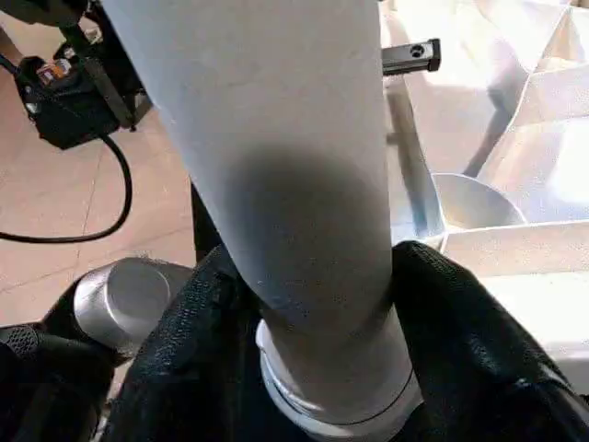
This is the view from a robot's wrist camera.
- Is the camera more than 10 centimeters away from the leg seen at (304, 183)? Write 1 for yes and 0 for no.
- 0
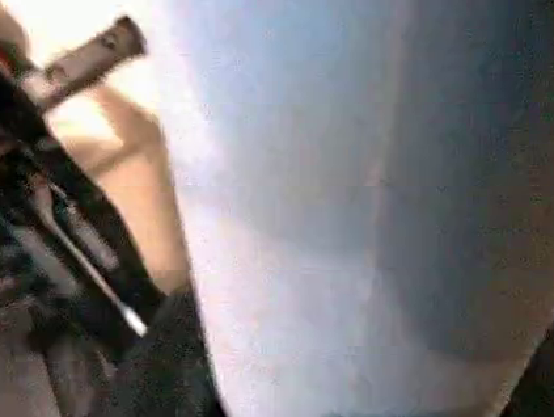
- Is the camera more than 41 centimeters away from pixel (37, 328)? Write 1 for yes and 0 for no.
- 0
